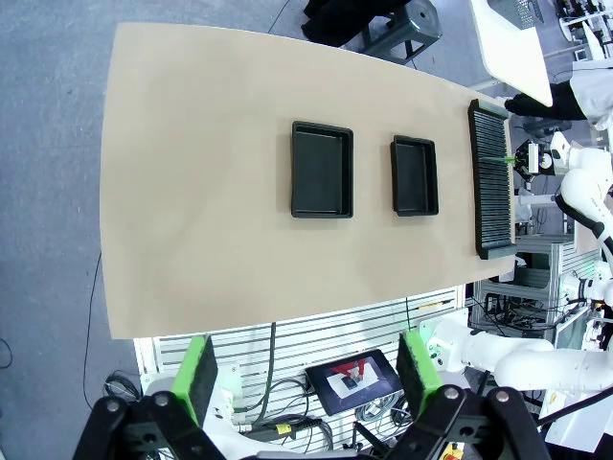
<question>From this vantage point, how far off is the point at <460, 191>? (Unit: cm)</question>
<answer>91.2</answer>
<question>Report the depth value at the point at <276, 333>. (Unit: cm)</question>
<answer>82.6</answer>
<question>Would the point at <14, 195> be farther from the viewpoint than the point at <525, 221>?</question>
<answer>no</answer>
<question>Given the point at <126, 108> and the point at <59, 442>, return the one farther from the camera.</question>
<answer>point at <59, 442></answer>
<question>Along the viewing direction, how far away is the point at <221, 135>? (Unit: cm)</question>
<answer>61.3</answer>
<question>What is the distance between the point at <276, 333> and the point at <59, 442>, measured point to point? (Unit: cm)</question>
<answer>138.9</answer>
